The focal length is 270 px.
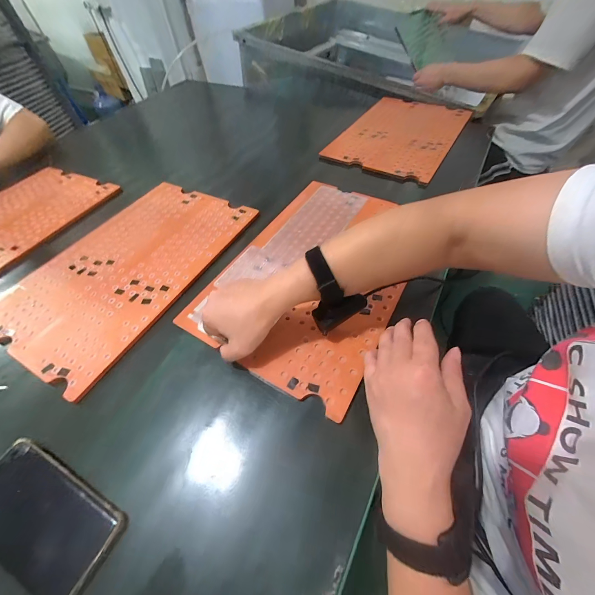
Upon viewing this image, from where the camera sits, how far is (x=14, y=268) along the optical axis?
49.8 cm

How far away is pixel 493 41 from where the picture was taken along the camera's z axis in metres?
0.982

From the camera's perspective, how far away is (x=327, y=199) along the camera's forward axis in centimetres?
56.3

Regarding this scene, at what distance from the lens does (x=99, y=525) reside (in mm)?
258

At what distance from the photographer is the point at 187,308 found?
16.14 inches

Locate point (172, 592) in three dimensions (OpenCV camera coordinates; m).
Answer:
(-0.112, 0.264, 0.239)

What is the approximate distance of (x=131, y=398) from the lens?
34.8 centimetres

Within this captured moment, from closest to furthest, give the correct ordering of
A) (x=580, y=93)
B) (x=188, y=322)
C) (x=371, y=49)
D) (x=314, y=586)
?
1. (x=314, y=586)
2. (x=188, y=322)
3. (x=580, y=93)
4. (x=371, y=49)

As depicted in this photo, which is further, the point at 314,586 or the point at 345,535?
the point at 345,535

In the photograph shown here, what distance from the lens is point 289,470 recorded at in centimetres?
31.2

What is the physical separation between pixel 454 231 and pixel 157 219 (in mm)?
540

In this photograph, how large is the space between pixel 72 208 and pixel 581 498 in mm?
864

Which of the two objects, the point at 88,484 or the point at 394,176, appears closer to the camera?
the point at 88,484

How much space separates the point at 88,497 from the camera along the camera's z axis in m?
0.270

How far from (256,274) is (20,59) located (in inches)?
84.04

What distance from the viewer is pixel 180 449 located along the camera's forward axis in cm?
31.6

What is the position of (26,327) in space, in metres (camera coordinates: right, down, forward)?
(-0.415, 0.046, 0.409)

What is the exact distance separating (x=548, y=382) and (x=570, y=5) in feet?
2.650

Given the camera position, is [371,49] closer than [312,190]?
No

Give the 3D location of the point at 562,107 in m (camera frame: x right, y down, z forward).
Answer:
(0.731, -0.524, 0.738)

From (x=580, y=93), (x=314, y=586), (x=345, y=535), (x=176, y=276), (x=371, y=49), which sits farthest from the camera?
(x=371, y=49)

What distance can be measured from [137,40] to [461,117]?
1.801 meters

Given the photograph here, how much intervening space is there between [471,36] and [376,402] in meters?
1.398
